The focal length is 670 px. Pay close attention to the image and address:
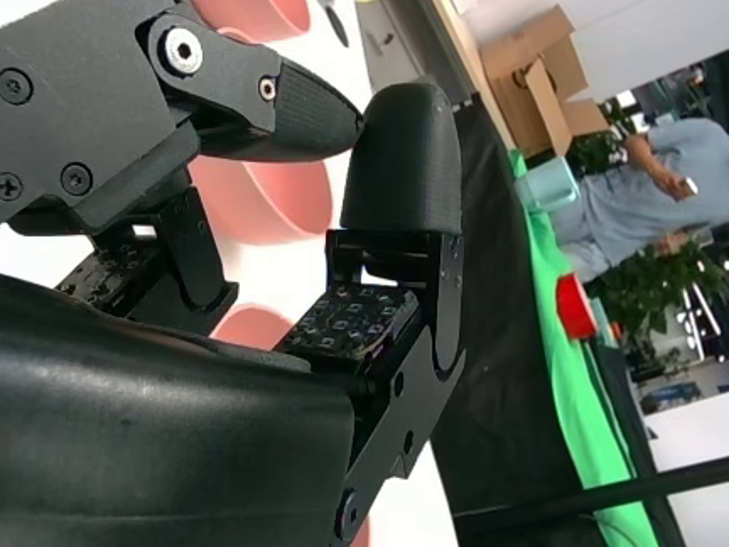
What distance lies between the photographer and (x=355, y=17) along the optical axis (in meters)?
0.896

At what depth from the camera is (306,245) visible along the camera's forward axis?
1.668 ft

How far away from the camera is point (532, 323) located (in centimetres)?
96.5

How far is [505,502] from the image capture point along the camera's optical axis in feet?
2.881

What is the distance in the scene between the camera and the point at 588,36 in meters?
2.246

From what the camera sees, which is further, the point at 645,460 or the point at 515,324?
the point at 645,460

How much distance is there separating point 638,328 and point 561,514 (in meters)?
2.961

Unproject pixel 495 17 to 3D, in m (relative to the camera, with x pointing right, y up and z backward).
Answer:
(0.438, 0.856, -2.184)

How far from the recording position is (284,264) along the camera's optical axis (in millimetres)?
461

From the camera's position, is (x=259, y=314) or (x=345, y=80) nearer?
(x=259, y=314)

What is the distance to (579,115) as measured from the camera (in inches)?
89.00

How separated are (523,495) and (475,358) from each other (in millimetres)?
202

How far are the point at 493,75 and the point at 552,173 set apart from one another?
1091mm

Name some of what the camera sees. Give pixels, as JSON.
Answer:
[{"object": "person", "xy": [667, 193]}]

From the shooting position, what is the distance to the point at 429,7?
1.861 meters

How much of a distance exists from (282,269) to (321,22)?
0.394m

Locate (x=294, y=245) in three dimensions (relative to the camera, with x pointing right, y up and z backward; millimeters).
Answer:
(-51, 21, -487)
